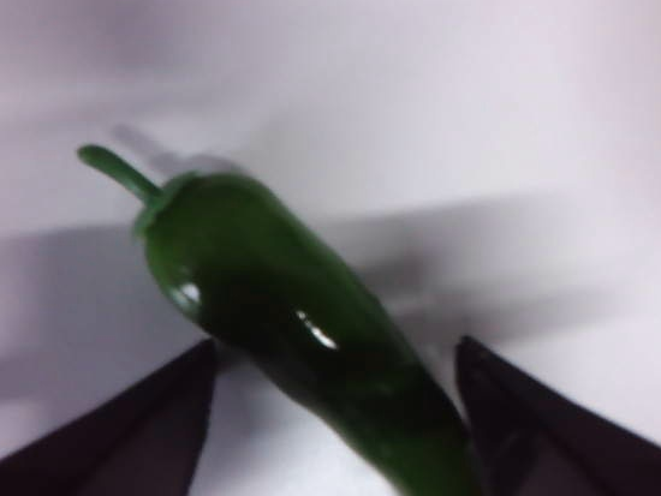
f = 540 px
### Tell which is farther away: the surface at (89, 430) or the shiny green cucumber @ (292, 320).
shiny green cucumber @ (292, 320)

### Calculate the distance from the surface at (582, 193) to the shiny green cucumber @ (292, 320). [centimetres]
10.3

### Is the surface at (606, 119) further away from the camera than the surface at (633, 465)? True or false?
true

